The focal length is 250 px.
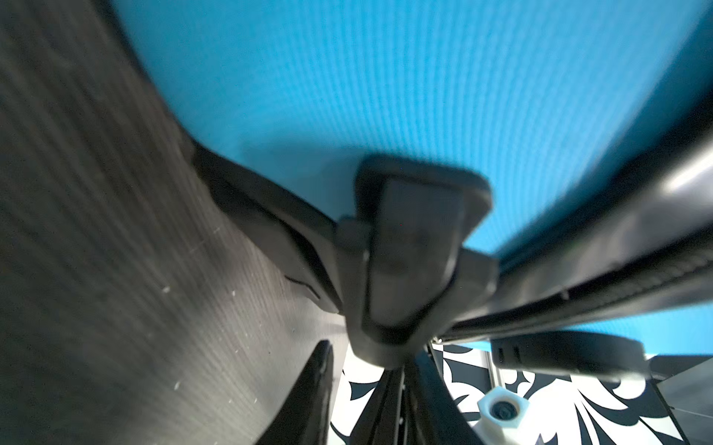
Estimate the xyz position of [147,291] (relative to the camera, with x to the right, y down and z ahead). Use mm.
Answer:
(-59, 20, 68)

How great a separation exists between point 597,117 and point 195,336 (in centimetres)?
12.6

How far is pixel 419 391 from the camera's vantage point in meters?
0.07

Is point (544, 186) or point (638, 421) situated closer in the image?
point (544, 186)

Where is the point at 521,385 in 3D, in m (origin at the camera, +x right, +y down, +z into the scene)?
(0.458, 0.470, 0.728)

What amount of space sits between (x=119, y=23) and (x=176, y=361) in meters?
0.09

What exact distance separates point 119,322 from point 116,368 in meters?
0.01

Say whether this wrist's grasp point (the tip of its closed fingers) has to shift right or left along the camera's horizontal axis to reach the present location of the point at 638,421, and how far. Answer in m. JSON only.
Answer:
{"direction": "right", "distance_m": 0.741}

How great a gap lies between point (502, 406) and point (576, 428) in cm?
77.0

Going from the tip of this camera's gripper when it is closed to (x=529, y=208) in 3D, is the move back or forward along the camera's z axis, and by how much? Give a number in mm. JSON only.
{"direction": "back", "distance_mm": 41}

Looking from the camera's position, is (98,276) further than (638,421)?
No

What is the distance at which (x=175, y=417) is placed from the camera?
88 mm

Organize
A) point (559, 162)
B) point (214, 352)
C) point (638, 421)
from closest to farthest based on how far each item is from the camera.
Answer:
point (559, 162), point (214, 352), point (638, 421)

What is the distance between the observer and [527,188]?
5.0cm

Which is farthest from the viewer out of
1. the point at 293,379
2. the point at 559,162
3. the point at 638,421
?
the point at 638,421

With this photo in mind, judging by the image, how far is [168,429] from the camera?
0.09 metres

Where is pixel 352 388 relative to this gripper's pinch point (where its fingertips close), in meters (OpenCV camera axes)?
(-0.032, 0.400, 0.596)

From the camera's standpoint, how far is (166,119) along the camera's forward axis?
0.206 ft

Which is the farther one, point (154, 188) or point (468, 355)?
point (468, 355)

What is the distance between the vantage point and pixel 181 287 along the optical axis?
0.261ft

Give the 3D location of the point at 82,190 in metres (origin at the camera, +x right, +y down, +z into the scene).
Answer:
(-0.056, -0.004, 0.049)

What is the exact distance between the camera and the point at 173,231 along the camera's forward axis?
72 millimetres

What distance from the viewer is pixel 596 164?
4.6 centimetres

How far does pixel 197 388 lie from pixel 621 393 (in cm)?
110.2

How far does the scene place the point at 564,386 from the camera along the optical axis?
740mm

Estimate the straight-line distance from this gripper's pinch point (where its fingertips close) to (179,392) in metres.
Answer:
0.07
